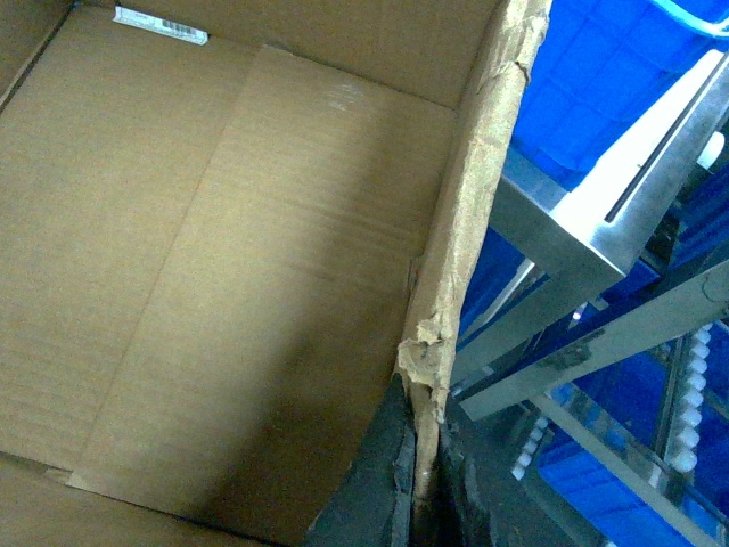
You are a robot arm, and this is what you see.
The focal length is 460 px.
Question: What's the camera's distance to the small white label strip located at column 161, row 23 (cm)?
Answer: 32.6 centimeters.

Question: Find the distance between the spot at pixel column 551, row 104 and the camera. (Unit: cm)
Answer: 38.8 centimeters.

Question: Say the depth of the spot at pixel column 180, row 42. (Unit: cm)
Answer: 32.3 centimeters.

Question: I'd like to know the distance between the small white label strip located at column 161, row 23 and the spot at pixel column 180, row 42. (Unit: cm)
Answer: 2.2 centimeters.

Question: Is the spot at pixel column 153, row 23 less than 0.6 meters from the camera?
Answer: Yes.

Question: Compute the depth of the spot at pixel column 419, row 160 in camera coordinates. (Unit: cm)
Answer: 30.9 centimeters.

